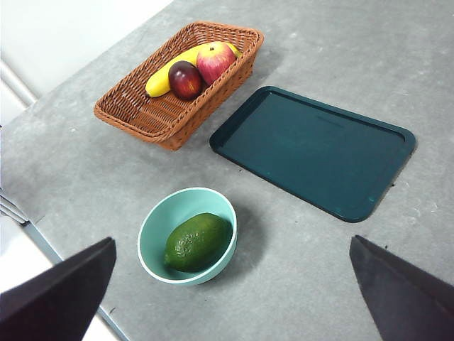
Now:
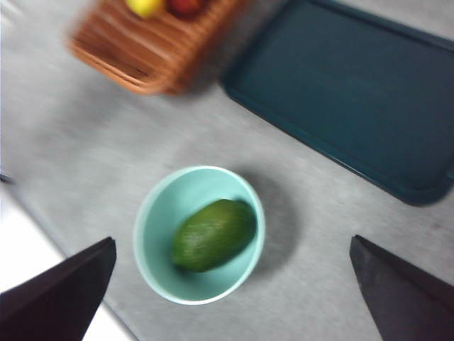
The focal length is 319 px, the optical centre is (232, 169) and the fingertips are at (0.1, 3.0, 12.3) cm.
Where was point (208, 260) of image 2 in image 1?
[193, 255]
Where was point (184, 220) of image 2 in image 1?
[176, 227]
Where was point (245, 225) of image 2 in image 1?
[223, 230]
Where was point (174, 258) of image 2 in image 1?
[165, 256]
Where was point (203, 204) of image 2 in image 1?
[192, 216]
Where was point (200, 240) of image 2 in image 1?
[187, 238]
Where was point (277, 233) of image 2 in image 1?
[248, 245]
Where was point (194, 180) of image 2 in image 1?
[187, 200]
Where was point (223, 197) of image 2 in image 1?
[207, 212]
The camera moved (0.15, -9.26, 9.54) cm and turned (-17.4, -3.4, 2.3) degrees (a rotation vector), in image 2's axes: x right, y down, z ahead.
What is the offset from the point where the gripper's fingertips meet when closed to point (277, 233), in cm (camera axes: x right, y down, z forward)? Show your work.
Match in image 1: (248, 245)
Lens distortion: small
With the camera's turn undone = (248, 245) rotated by (17.4, 3.4, -2.3) degrees = (268, 146)
Parallax in y = 146 - 233 = -87 px
Pixels from centre = 146 - 169 = -23 px
Depth = (focal length * move down - pixels from centre * move ahead) / parallax = (319 * (-9.26) - (-23) * 9.54) / (-87) = (-2953.94 - (-219.42)) / (-87) = -2734.52 / (-87) = 31.4 cm
Right of the camera = (x - centre x) * depth / focal length = (277 - 232) * 31.4 / 319 = 4.4 cm
Down from the camera = (y - centre y) * depth / focal length = (233 - 169) * 31.4 / 319 = 6.3 cm
From the fingertips = (right, down, depth) - fingertips = (4.4, 6.3, 31.4) - (0.1, 3.0, 12.3) = (4.3, 3.3, 19.1) cm
Between the fingers? no
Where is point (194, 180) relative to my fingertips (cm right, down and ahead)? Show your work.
Match in image 1: (187, 200)
Lens distortion: small
With the camera's turn undone = (187, 200) rotated by (17.4, 3.4, -2.3) degrees = (205, 104)
Parallax in y = 104 - 180 = -76 px
Pixels from centre = 104 - 169 = -65 px
Depth = (focal length * move down - pixels from centre * move ahead) / parallax = (319 * (-9.26) - (-65) * 9.54) / (-76) = (-2953.94 - (-620.1)) / (-76) = -2333.84 / (-76) = 30.7 cm
Right of the camera = (x - centre x) * depth / focal length = (194 - 232) * 30.7 / 319 = -3.7 cm
Down from the camera = (y - centre y) * depth / focal length = (180 - 169) * 30.7 / 319 = 1.1 cm
From the fingertips = (right, down, depth) - fingertips = (-3.7, 1.1, 30.7) - (0.1, 3.0, 12.3) = (-3.8, -1.9, 18.4) cm
Between the fingers? no
